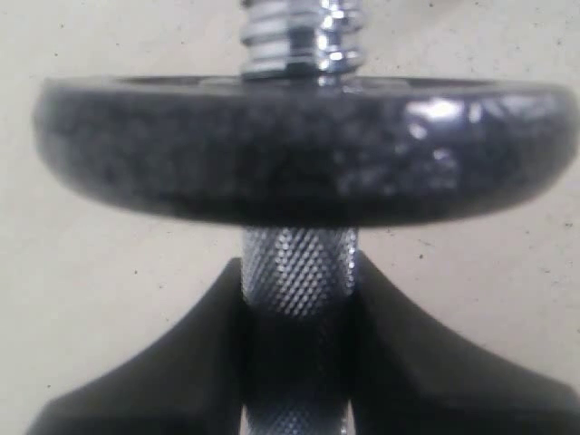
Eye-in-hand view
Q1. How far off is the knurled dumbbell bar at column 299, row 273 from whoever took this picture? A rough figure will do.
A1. 0.09 meters

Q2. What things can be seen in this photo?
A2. A metal bar, a black disc, dark gripper fingers and a pale speckled surface

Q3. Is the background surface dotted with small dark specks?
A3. Yes, small dark specks are scattered across it.

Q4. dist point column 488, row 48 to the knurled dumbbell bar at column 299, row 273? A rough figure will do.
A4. 0.14 meters

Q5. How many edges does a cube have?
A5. Twelve edges

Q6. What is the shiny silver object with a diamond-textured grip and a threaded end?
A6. A dumbbell bar

